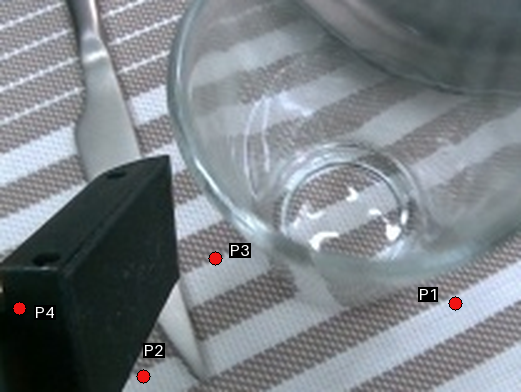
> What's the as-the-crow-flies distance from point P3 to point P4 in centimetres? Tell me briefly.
approx 11.7 centimeters
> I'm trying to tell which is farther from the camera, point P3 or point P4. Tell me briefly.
Looks like point P3.
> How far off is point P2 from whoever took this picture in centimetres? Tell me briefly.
Around 18.0 centimeters.
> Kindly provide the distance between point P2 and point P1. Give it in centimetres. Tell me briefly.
I'd say 10.3 centimeters.
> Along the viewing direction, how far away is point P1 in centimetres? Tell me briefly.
Depth: 17.3 centimeters.
